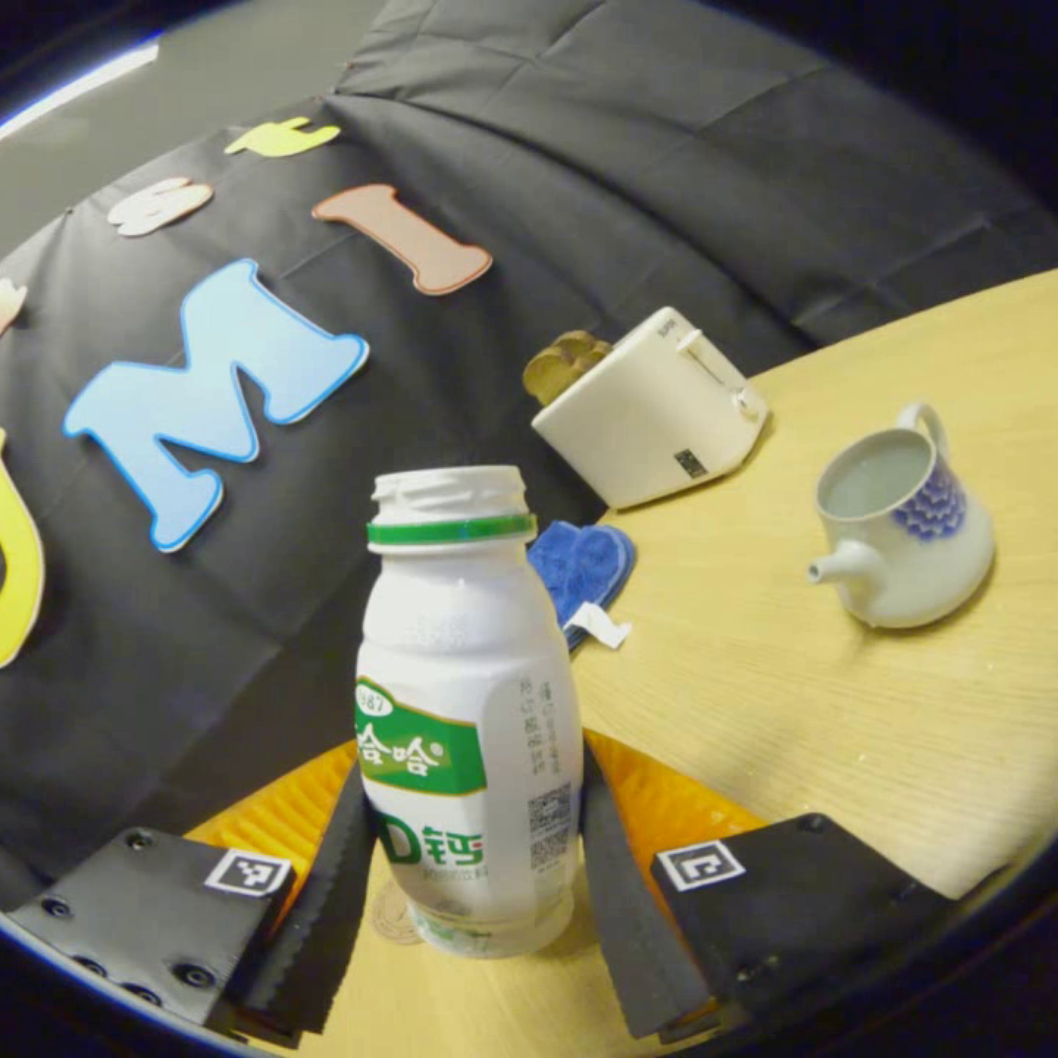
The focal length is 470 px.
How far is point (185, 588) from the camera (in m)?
0.50
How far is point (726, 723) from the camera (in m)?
0.20
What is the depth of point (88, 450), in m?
0.48
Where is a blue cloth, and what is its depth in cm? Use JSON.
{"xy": [578, 556], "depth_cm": 46.7}
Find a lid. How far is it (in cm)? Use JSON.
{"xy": [454, 504], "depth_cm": 9.2}
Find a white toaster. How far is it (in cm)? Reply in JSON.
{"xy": [657, 420], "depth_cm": 39.4}
